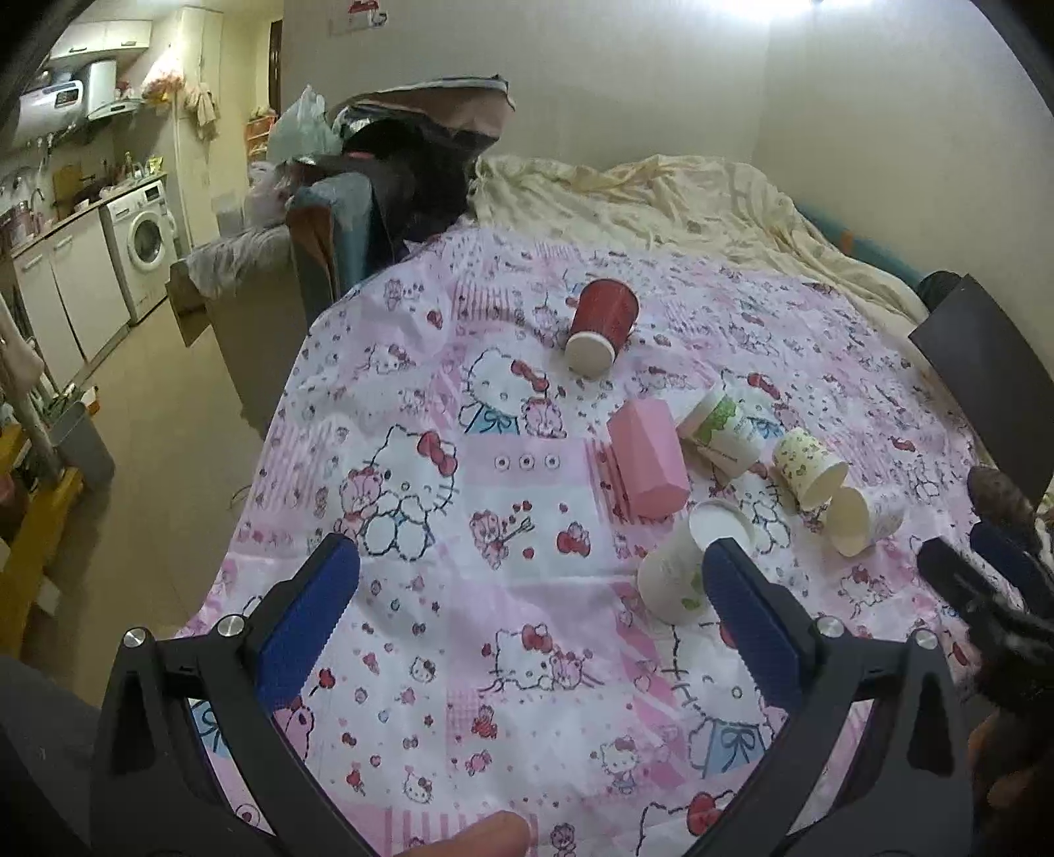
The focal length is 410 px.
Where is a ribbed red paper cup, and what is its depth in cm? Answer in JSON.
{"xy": [609, 308], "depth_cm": 49.1}
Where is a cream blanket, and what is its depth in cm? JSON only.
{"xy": [711, 206], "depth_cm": 125.4}
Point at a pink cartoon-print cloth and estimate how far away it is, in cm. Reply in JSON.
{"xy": [495, 664], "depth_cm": 23.1}
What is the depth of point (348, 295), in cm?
47.9
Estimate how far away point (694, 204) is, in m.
1.237
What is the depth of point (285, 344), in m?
0.693
